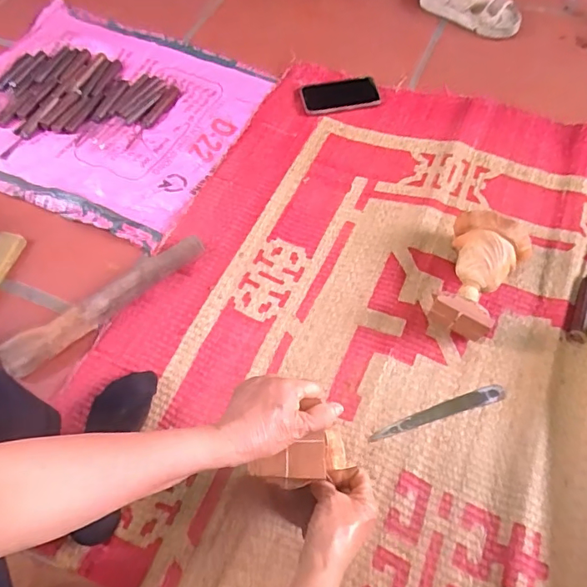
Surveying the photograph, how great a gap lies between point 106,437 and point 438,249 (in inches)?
22.29

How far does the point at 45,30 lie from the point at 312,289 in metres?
0.806

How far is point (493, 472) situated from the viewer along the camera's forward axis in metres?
0.620

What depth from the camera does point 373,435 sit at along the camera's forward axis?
65.0cm

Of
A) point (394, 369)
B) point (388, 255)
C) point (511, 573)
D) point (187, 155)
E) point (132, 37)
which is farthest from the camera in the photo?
point (132, 37)

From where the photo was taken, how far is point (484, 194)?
2.712 feet

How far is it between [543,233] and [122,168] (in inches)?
28.34

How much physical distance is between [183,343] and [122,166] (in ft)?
1.205

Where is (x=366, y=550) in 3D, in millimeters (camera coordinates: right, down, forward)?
(87, 307, 581)

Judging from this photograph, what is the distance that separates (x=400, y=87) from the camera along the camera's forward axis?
94.6 centimetres

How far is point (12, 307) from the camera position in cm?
75.0

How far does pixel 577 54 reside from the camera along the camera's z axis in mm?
950

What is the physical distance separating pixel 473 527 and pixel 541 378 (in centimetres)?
21.9

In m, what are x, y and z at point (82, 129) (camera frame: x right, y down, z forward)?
(-0.395, -0.307, 0.913)

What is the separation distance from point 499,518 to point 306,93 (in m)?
0.768

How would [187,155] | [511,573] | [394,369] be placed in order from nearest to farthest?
[511,573], [394,369], [187,155]

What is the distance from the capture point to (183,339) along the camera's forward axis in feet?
2.361

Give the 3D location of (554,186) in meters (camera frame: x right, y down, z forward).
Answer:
(0.435, -0.178, 0.811)

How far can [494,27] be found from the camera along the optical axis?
3.227 ft

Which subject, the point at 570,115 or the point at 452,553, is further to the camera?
the point at 570,115

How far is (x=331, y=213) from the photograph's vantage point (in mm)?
815

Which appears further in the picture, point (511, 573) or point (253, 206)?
point (253, 206)

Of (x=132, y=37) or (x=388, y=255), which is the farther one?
(x=132, y=37)
